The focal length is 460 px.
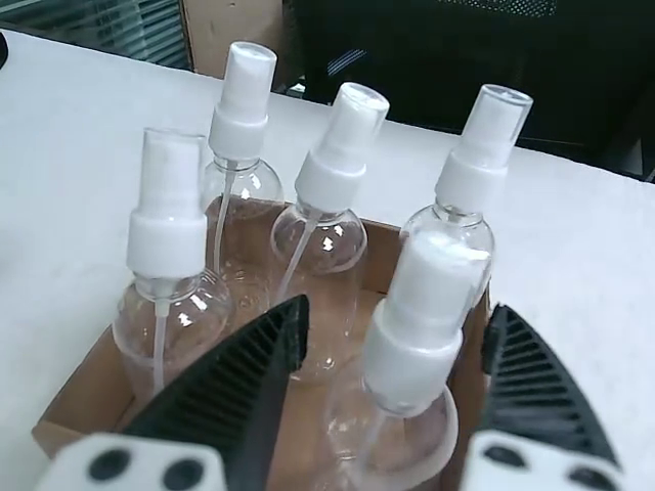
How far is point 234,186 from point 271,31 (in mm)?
1328

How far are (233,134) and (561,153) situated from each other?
49.3cm

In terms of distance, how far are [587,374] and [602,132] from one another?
372mm

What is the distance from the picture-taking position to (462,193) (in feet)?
0.578

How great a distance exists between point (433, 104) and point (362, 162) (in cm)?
42.4

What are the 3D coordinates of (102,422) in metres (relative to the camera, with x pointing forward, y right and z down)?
(0.191, -0.097, 0.073)

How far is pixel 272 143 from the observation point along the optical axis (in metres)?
0.412

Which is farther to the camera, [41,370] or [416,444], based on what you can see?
[41,370]

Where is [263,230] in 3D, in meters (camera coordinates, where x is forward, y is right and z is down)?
(0.211, -0.034, -0.007)

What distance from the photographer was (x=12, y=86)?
462 millimetres

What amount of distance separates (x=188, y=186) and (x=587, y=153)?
54.7 centimetres

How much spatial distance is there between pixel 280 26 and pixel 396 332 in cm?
147.1

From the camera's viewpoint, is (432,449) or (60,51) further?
(60,51)

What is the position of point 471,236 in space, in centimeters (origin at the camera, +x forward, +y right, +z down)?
(18.4, 5.4, -0.4)

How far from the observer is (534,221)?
345 millimetres

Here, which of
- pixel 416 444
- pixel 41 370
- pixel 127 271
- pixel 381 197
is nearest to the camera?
pixel 416 444

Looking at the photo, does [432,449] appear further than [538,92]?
No

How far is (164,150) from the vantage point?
0.126 m

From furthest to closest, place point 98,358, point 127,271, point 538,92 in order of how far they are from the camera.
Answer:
point 538,92
point 127,271
point 98,358

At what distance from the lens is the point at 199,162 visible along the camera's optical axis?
13.3 cm

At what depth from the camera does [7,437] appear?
0.675 ft

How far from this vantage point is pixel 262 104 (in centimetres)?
17.9

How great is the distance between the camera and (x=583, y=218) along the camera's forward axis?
0.350 metres
